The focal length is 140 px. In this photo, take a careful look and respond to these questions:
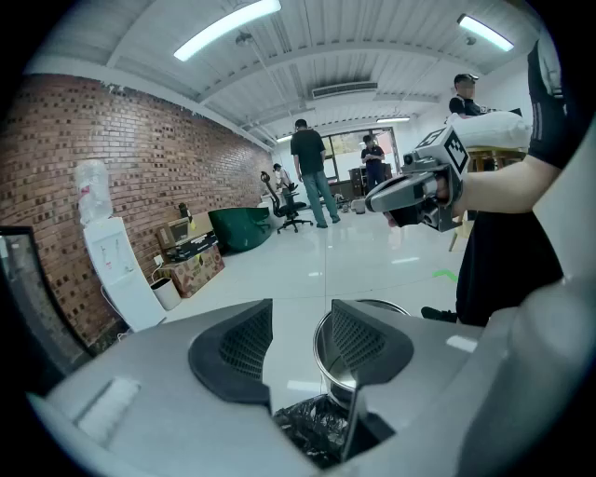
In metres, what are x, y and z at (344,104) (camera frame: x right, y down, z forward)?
(1.244, -3.597, 3.029)

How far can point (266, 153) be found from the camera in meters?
4.652

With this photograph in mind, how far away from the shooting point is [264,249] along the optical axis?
1932mm

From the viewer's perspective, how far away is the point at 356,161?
15.115 feet

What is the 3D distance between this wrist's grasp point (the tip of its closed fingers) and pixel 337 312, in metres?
0.027

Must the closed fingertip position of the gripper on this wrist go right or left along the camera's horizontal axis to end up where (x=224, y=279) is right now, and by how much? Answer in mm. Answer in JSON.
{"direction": "left", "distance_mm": 766}

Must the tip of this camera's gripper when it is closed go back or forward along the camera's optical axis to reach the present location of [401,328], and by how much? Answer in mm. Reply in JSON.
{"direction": "back", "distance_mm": 61}

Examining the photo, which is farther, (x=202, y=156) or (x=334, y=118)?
(x=334, y=118)

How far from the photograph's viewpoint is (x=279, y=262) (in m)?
1.436

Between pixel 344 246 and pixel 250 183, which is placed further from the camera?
pixel 250 183

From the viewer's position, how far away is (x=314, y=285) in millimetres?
951

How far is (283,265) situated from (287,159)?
4.680m

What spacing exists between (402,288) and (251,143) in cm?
460.7

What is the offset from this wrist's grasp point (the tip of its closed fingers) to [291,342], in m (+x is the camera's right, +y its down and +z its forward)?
(-0.044, 0.459, 0.450)

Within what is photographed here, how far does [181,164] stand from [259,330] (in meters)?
2.350

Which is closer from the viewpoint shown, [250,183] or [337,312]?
[337,312]

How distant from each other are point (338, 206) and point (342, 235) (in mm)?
1902

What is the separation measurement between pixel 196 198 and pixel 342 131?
5.076 metres

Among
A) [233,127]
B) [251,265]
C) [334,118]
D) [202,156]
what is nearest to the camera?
[251,265]

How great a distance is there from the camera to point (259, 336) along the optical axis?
7.3 cm

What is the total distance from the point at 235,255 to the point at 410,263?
2.041 meters

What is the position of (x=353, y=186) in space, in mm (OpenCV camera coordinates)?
(1646, -1417, 4046)

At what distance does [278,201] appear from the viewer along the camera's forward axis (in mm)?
2488

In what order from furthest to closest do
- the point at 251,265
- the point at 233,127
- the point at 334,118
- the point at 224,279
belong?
the point at 334,118, the point at 233,127, the point at 251,265, the point at 224,279

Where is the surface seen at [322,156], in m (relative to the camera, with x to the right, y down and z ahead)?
(0.357, -1.195, 2.011)

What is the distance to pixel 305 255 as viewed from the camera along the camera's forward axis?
1448 mm

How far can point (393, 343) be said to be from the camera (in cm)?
4.5
